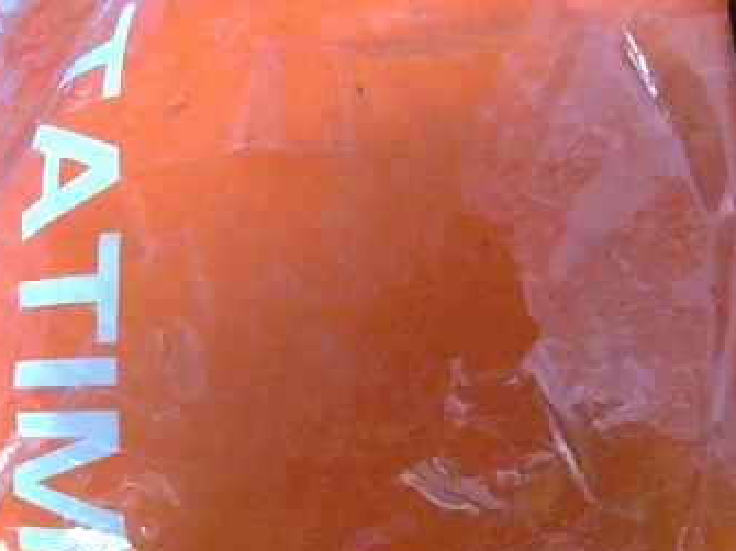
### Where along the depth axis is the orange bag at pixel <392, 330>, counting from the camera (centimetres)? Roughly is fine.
9

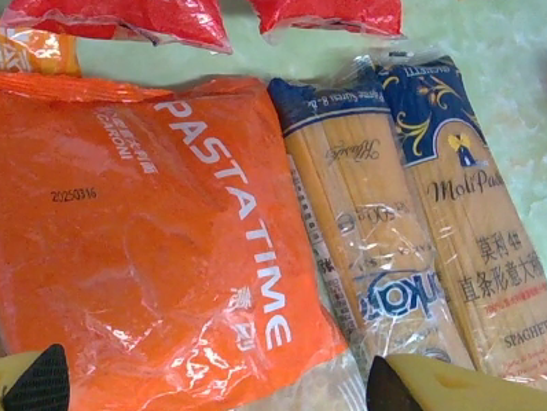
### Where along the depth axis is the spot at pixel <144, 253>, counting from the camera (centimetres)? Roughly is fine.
19

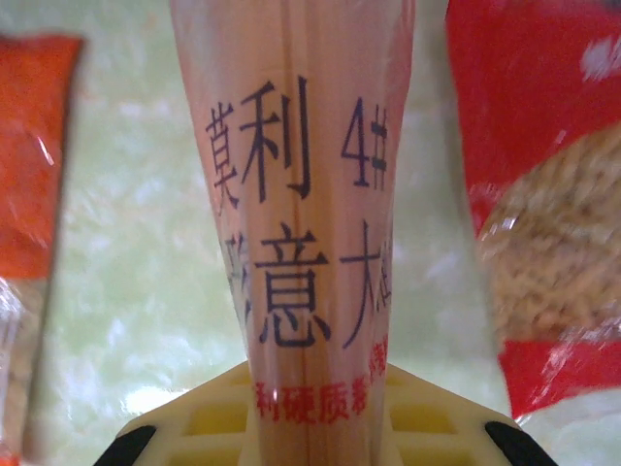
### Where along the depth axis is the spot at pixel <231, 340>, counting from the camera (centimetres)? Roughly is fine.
23

